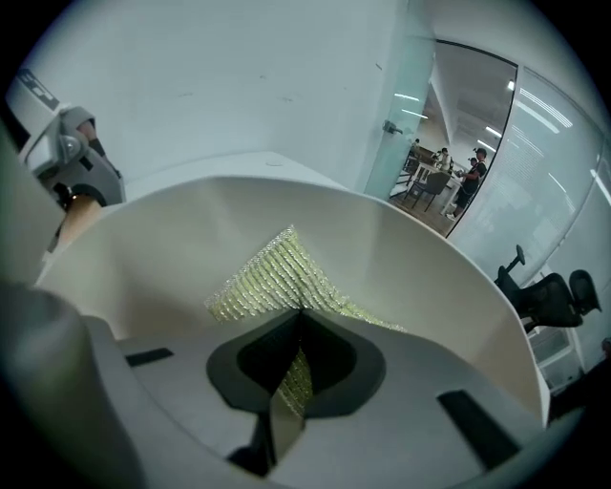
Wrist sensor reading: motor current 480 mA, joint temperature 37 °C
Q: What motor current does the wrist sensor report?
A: 480 mA
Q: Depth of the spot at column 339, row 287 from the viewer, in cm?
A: 11.8cm.
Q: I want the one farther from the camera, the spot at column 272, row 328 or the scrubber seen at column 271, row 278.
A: The scrubber seen at column 271, row 278.
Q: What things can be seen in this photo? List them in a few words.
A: Gripper, green ribbed cloth, pale container, robot arm, glass door, chairs, people
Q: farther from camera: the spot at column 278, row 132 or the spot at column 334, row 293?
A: The spot at column 278, row 132.
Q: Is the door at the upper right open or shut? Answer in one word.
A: Open
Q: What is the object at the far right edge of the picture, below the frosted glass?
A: It is a black office chair.
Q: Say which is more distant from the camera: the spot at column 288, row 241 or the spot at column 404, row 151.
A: The spot at column 404, row 151.
